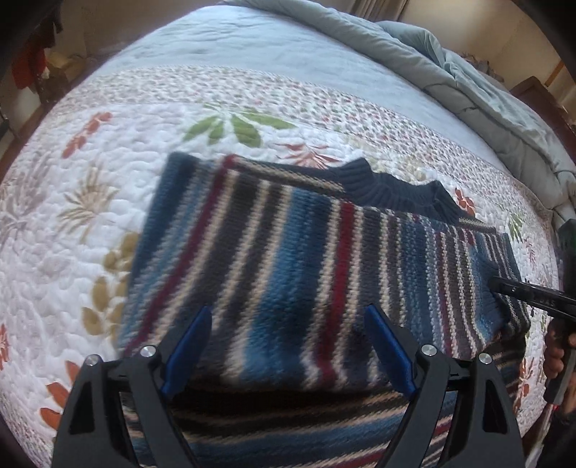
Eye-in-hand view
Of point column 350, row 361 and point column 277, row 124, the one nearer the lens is point column 350, row 361.
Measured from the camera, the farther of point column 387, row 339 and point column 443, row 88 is point column 443, row 88.
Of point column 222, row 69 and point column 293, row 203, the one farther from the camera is point column 222, row 69.
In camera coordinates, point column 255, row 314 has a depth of 12.5 centimeters.
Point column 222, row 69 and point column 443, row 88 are 65.8 centimeters apart.
